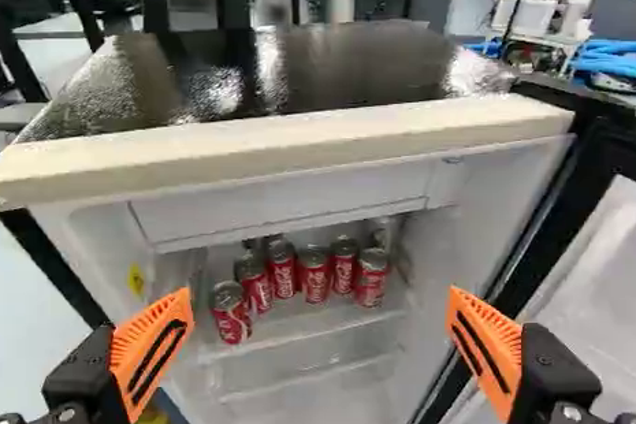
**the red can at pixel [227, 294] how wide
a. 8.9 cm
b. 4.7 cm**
b

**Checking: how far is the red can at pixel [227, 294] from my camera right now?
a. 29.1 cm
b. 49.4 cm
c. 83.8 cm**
b

